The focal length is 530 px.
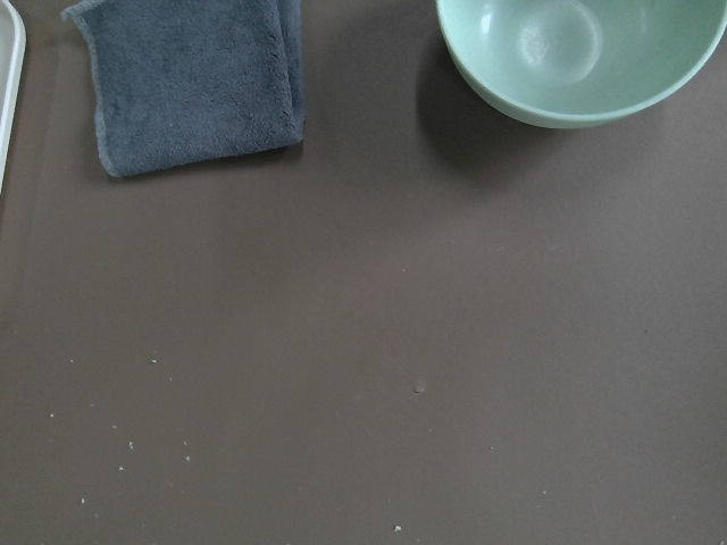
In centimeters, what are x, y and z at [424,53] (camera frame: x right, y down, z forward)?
(3.5, -12.8, 30.9)

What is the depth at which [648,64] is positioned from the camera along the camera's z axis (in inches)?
10.46

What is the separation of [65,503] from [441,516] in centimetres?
22.2

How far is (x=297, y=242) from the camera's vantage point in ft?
1.013

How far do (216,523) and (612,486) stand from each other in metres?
0.220

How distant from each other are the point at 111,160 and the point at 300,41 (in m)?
0.133

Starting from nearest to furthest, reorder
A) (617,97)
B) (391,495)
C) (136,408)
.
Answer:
(617,97) → (391,495) → (136,408)

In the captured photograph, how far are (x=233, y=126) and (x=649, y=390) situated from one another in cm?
27.3

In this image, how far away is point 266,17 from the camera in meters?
0.310

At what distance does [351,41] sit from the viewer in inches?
12.38

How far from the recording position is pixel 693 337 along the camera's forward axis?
0.280m

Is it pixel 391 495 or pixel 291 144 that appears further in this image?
pixel 291 144

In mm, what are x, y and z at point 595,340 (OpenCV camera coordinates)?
(125, 38, 285)

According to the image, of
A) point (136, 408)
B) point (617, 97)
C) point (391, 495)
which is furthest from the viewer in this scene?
point (136, 408)

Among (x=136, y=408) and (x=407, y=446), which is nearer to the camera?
(x=407, y=446)

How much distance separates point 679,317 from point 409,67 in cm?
20.5

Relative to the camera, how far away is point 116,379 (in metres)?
0.315

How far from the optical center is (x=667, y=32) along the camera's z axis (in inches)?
10.33

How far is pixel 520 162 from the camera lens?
297 millimetres

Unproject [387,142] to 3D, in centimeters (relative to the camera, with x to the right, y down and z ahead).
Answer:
(1.3, -7.5, 30.7)

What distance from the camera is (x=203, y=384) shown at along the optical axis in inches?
12.14

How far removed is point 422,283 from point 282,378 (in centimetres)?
9.7

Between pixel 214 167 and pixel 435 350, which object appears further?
pixel 214 167
